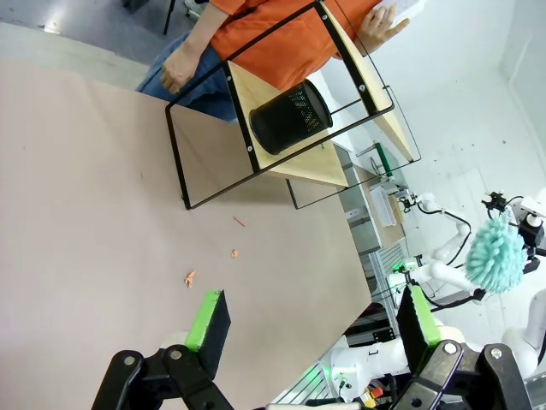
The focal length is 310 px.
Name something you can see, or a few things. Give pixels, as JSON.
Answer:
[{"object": "shelf", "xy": [257, 163]}, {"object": "mesh cup", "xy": [290, 115]}]

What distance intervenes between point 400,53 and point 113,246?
275.9cm

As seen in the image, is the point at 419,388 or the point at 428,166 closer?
the point at 419,388

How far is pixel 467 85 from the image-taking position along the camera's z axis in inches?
107.94

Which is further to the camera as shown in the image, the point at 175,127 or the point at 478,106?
the point at 478,106

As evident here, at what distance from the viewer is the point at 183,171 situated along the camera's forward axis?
0.587 m

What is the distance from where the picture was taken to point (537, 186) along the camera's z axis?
225.9 centimetres

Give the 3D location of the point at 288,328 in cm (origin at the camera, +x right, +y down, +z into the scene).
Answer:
(3.6, 28.4, 67.2)

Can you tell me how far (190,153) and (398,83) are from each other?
107.14 inches

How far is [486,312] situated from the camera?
2.115m

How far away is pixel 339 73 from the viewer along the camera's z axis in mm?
2250

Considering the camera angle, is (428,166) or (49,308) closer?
(49,308)

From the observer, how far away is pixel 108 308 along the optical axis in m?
0.343

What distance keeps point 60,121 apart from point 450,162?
10.440 ft

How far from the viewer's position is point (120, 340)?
1.103 ft

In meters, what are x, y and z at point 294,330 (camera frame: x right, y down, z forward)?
(0.051, 0.298, 0.690)

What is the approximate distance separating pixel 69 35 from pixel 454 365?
1.598m

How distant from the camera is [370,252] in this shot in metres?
1.832
